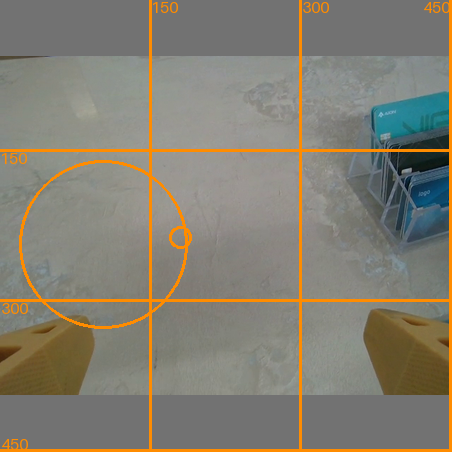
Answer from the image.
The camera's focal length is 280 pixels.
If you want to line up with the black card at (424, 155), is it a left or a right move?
right

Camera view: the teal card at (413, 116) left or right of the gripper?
Easy: right.

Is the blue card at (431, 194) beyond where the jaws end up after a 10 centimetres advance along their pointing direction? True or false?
true

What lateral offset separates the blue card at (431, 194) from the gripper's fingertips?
Should be 17.9 centimetres to the right.

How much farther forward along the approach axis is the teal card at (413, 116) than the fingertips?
Roughly 20.9 centimetres ahead of the tips.

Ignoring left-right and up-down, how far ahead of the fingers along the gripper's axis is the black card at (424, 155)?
Roughly 18.1 centimetres.

